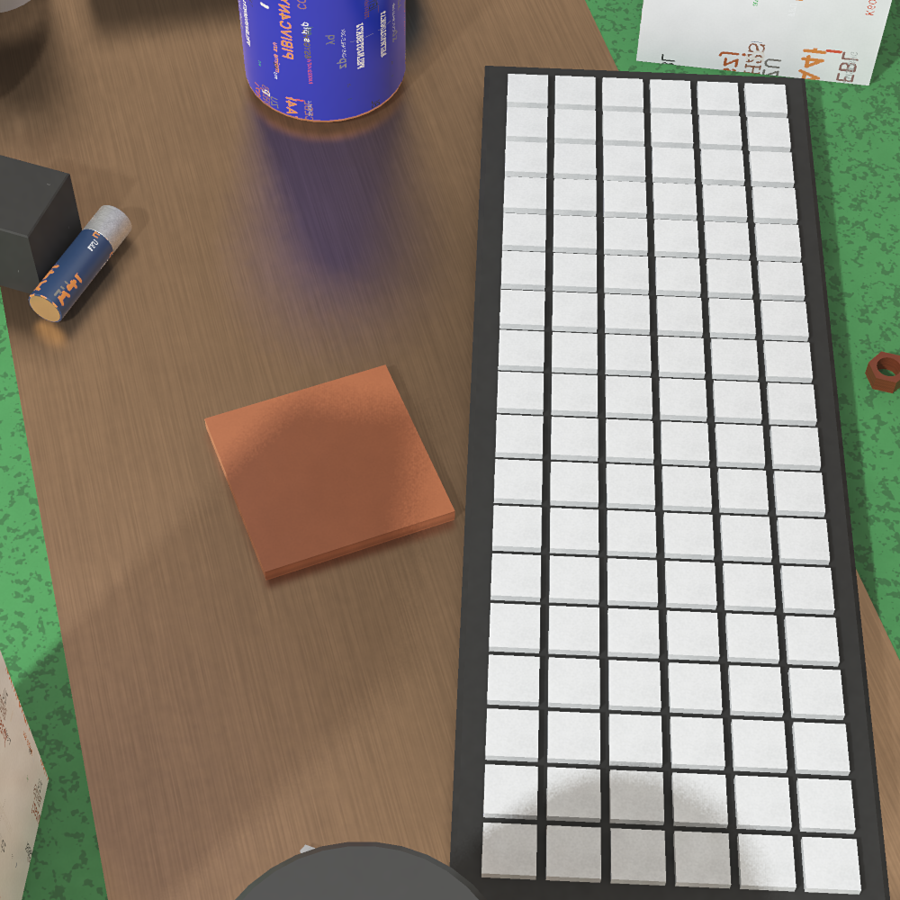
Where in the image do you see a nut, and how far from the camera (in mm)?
(881, 379), 656 mm

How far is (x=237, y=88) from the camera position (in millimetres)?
748

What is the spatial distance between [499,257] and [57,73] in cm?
21.3

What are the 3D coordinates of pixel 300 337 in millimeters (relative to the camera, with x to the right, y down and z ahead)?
(-55, -41, 672)

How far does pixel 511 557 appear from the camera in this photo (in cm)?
59.7

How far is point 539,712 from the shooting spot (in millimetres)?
568

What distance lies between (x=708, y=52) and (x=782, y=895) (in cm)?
36.7

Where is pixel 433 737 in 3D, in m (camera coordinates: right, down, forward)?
(-0.005, 0.091, 0.577)

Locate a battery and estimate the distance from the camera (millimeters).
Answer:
(80, 264), 674 millimeters

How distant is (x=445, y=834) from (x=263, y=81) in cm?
32.3

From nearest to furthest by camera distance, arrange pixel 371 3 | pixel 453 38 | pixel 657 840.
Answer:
pixel 657 840
pixel 371 3
pixel 453 38

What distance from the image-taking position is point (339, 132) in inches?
28.89

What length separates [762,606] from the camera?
58.8cm

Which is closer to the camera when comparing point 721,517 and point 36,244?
point 721,517

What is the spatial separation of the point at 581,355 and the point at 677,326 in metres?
0.038

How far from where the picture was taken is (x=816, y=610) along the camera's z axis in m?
0.588

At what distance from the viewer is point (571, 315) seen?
0.658m

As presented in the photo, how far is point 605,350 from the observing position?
2.136 ft
